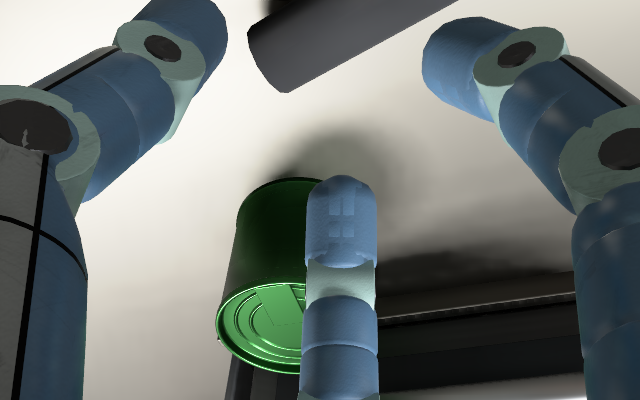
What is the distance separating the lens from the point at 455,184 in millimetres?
261

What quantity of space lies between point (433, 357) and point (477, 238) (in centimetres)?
6.1

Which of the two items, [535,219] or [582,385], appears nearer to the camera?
[582,385]

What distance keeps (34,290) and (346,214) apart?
0.300ft

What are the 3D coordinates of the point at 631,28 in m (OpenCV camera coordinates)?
(0.109, -0.060, 0.210)

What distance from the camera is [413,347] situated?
29.7 centimetres

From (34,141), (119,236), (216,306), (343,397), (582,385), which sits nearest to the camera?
(34,141)

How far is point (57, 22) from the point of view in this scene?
217 millimetres

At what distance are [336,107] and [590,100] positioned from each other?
0.15 metres

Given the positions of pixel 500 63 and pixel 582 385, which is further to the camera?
pixel 582 385

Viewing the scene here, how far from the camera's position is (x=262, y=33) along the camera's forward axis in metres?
0.20

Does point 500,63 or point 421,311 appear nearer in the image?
point 500,63

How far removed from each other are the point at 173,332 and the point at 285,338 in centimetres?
12.1

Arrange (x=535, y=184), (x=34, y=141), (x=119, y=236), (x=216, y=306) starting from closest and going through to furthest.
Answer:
(x=34, y=141), (x=535, y=184), (x=119, y=236), (x=216, y=306)

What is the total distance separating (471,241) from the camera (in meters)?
0.28

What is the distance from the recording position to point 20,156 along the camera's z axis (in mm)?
72

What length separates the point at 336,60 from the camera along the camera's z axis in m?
0.20

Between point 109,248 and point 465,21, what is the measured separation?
0.23 metres

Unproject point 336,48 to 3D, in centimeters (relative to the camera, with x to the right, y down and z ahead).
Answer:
(0.5, -4.9, 19.2)

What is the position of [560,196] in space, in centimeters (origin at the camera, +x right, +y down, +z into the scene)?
(3.5, -0.1, 8.7)

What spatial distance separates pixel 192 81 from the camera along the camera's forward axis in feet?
0.34

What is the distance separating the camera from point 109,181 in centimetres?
9.0

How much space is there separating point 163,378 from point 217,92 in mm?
219
